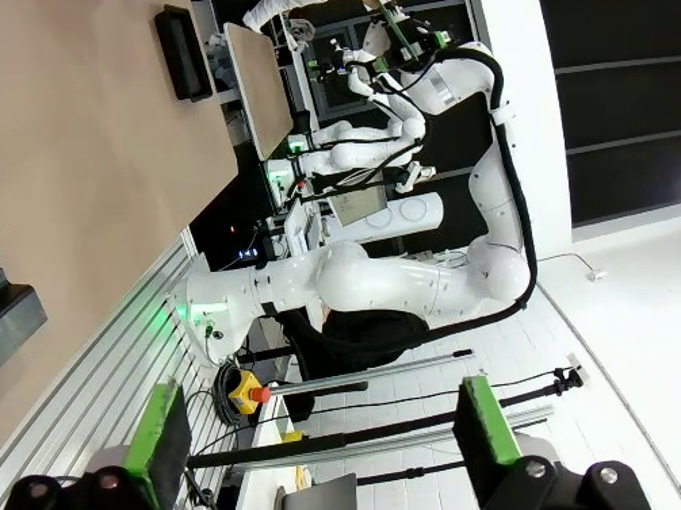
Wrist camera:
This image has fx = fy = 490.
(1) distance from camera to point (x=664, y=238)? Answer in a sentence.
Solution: Measured from the camera, point (x=664, y=238) is 187.0 in away.
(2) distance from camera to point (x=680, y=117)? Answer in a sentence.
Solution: Measured from the camera, point (x=680, y=117) is 186.9 in away.
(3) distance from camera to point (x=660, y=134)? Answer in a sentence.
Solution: Measured from the camera, point (x=660, y=134) is 191.0 in away.
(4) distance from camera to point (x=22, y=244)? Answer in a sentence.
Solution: Measured from the camera, point (x=22, y=244) is 14.3 in away.
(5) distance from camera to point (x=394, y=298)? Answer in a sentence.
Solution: Measured from the camera, point (x=394, y=298) is 37.9 in away.
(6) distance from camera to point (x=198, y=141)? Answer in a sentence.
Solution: Measured from the camera, point (x=198, y=141) is 34.7 in away.
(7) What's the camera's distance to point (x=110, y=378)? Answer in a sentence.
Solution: The z-distance from the camera to point (x=110, y=378) is 27.0 in.
